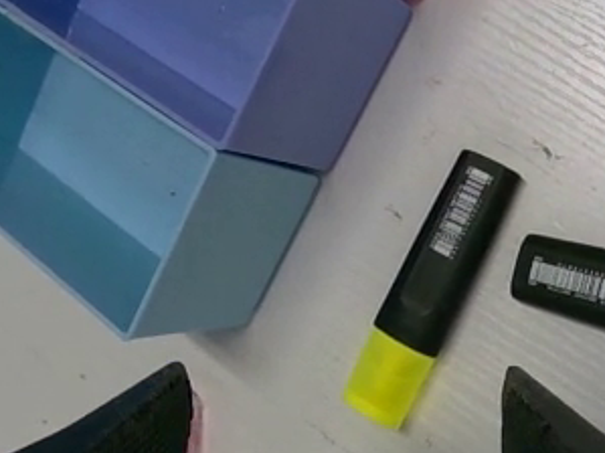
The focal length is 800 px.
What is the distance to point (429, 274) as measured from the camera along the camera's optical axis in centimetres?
28.2

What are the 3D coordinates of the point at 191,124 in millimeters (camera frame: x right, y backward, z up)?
(-36, -270, 33)

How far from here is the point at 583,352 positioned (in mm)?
265

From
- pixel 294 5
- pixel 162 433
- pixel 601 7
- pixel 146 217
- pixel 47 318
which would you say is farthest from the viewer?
pixel 47 318

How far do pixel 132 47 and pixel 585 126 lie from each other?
8.04 inches

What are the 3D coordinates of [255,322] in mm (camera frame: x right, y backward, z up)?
(-19, -335, -41)

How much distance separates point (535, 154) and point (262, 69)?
0.10 m

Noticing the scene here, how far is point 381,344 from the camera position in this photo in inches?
11.35

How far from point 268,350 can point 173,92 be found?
0.11 metres

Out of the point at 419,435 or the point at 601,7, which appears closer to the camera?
the point at 601,7

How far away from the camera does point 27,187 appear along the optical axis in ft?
1.20

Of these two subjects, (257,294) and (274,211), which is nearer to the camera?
(274,211)

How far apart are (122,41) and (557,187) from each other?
20.8 centimetres

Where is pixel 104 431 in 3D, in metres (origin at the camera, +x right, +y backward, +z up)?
(-0.027, -0.109, -0.028)

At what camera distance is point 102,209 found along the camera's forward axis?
1.236ft

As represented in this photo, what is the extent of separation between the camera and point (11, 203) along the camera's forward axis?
1.112 ft

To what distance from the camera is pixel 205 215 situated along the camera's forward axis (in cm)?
27.1

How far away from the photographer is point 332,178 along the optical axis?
0.32 m

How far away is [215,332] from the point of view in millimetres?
346

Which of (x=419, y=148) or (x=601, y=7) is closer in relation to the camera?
(x=601, y=7)

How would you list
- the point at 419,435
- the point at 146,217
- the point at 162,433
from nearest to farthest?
the point at 162,433, the point at 419,435, the point at 146,217

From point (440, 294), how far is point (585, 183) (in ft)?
0.21

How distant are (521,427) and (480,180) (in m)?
0.17
